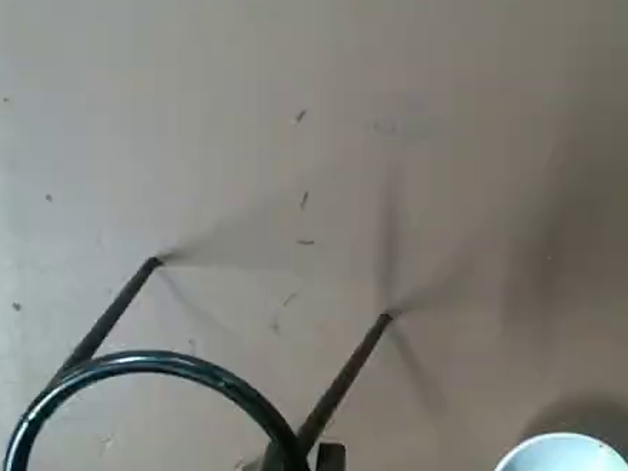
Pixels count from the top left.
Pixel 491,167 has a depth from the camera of 240 millimetres.
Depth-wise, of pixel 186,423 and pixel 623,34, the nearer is pixel 623,34.
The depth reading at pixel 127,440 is 273 millimetres.
